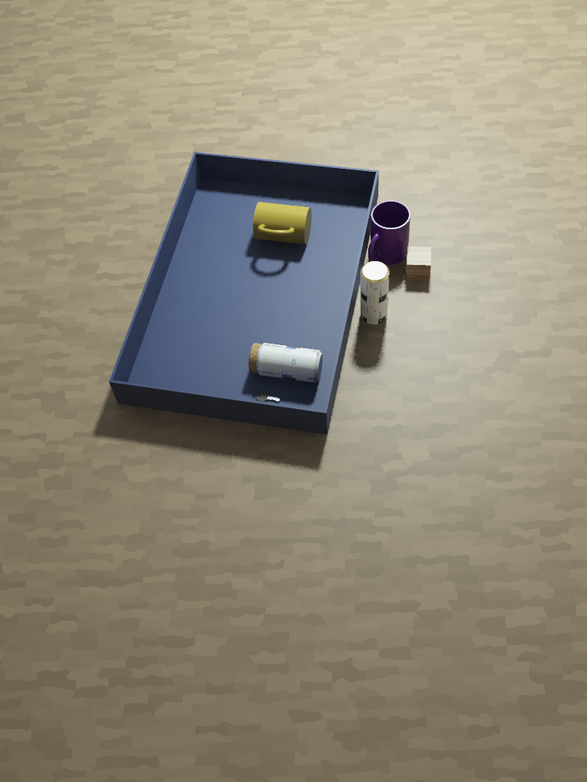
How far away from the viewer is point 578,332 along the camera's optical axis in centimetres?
175.1

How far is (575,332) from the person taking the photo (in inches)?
68.95

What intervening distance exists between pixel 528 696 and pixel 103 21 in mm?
1916

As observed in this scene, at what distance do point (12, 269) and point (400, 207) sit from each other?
0.81 meters

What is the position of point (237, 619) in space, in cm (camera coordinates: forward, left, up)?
(148.4, 9.1, -37.0)

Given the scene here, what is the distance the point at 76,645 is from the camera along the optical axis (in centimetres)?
147.7

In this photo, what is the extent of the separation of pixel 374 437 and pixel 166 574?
1.434 feet

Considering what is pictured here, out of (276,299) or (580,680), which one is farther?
(276,299)

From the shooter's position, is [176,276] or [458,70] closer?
[176,276]

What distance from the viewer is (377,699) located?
140.4 cm

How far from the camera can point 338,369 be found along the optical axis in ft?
5.53

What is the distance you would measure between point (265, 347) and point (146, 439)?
0.907 feet

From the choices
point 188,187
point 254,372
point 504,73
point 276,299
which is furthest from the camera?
point 504,73

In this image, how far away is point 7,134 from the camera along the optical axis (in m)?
2.15

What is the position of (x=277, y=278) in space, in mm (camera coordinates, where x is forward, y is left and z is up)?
(1863, 32, 229)

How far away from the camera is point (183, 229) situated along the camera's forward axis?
6.402 feet

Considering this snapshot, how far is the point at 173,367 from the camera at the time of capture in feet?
5.77
